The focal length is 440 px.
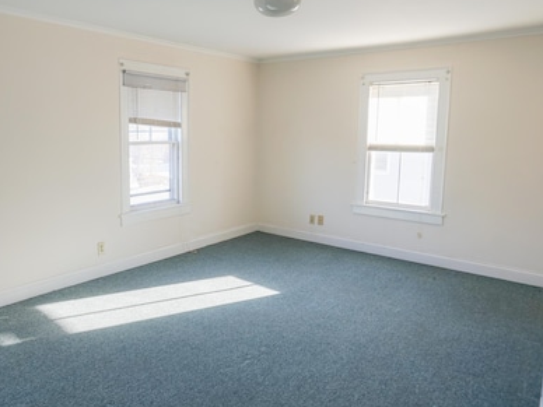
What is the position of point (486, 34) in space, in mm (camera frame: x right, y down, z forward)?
(1958, -1575, 4254)

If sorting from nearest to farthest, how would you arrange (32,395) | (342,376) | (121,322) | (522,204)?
(32,395)
(342,376)
(121,322)
(522,204)

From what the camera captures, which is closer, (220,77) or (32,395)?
(32,395)

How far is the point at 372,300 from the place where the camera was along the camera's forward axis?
12.7 feet

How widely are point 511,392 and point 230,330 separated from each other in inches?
66.2

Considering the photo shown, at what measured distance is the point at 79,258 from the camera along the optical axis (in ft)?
12.6

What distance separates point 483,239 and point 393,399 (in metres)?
2.64

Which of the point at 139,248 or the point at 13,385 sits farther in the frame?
the point at 139,248

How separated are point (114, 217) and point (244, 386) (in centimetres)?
231

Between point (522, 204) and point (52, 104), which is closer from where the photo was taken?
point (52, 104)

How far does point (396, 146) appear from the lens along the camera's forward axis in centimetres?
493

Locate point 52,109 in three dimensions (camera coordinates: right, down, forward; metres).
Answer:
(-1.84, -0.79, 3.42)

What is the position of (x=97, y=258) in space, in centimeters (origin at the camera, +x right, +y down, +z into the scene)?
(-167, 52, 400)

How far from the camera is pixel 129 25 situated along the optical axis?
3.66m

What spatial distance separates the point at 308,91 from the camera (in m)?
5.38

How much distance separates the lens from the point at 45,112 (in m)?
3.38

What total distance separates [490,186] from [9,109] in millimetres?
4375

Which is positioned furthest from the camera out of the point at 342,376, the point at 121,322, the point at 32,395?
the point at 121,322

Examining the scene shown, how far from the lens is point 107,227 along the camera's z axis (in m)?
4.06

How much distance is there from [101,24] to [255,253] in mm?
2888

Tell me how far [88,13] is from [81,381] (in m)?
2.66

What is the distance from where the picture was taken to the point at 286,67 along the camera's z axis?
18.1ft

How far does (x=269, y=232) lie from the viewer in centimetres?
599
